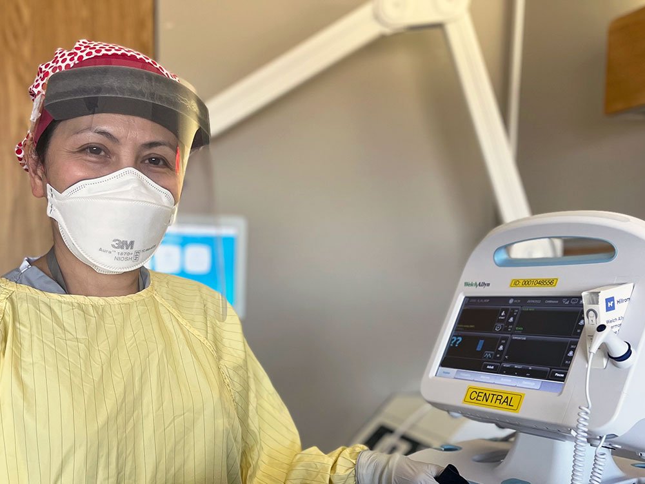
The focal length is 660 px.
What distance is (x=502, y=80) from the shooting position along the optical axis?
2.32 m

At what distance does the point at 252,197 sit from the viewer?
2091 millimetres

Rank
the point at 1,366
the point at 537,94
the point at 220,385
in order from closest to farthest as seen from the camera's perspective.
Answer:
the point at 1,366 < the point at 220,385 < the point at 537,94

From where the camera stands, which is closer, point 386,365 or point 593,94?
point 593,94

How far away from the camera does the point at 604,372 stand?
80cm

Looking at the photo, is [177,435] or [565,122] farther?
[565,122]

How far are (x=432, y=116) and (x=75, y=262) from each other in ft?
5.08

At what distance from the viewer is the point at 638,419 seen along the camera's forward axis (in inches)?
30.7

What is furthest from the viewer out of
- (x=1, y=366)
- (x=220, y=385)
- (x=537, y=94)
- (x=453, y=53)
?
(x=537, y=94)

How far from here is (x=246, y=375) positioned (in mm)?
1129

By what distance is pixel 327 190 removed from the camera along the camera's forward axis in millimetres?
2166

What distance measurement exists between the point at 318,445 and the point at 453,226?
0.87 m

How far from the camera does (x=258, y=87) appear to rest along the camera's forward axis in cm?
176

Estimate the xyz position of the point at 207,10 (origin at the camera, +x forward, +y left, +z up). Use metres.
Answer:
(2.02, 0.35, 0.71)

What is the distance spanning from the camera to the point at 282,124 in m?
2.11

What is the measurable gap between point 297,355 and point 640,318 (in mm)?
1448

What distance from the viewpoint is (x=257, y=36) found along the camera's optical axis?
207 centimetres

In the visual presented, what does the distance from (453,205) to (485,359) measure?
1405mm

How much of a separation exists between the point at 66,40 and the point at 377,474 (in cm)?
157

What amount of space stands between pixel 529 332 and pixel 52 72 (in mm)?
771

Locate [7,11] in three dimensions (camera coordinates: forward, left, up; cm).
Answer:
(185, 90, 66)

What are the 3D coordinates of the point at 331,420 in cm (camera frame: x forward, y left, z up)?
(219, -3, -59)

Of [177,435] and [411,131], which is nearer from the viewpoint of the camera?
[177,435]
